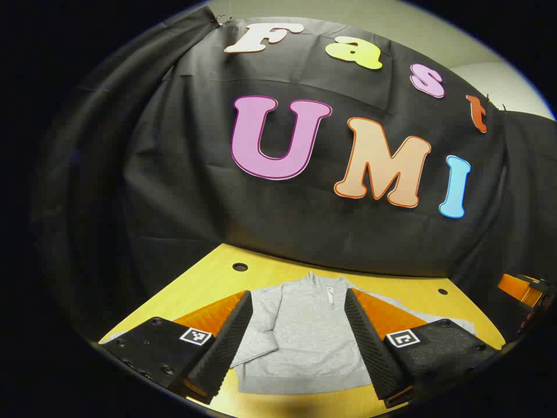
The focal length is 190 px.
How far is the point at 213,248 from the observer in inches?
28.74

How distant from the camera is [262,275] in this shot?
1.852 feet

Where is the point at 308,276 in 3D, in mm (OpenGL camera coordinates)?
(93, -248, -563)

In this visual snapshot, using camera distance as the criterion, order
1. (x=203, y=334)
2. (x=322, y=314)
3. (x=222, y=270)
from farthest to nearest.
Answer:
(x=222, y=270)
(x=322, y=314)
(x=203, y=334)

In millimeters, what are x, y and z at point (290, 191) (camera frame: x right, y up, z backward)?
(38, 65, -600)

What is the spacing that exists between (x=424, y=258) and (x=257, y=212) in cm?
68.1

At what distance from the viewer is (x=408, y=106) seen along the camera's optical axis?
0.464 m

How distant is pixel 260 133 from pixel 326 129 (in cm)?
22.0

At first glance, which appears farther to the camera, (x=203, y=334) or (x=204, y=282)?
(x=204, y=282)

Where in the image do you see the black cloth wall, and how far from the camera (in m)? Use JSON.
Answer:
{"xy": [278, 220], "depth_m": 0.632}

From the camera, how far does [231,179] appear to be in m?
0.626

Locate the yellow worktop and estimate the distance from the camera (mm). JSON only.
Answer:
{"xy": [209, 279], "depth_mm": 497}

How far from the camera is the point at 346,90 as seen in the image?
0.506 metres

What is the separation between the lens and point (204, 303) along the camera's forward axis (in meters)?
0.395

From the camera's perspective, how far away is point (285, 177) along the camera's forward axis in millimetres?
586

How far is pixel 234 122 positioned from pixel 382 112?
1.736 feet

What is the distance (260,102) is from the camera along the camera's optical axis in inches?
21.59

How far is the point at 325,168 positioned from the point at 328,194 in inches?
3.87

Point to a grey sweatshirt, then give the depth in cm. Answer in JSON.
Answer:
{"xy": [302, 342], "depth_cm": 29.5}

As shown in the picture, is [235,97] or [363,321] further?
[235,97]
